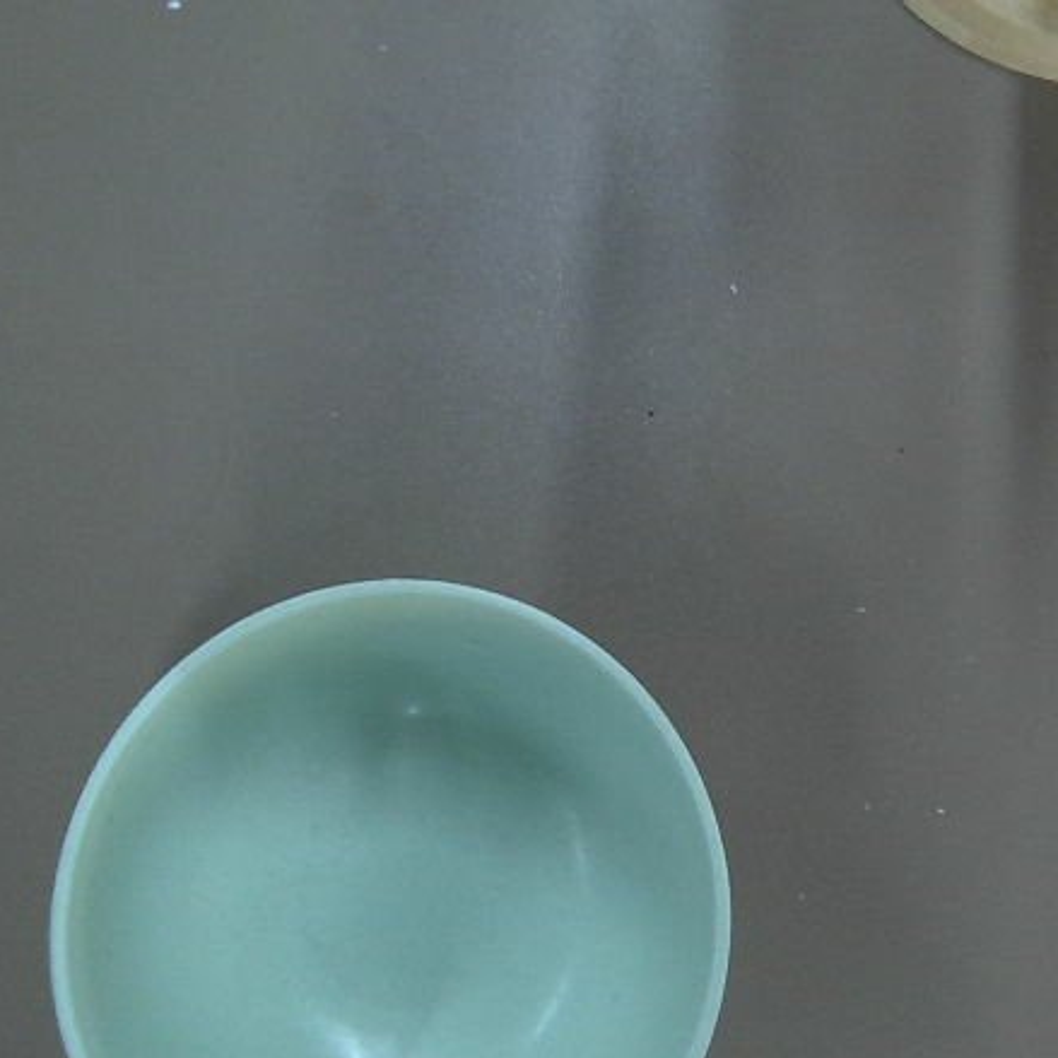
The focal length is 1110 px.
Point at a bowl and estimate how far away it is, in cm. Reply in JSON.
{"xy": [394, 885], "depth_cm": 27.4}
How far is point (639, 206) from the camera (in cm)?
31.7
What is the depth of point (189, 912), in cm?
25.5
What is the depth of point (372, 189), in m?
0.314
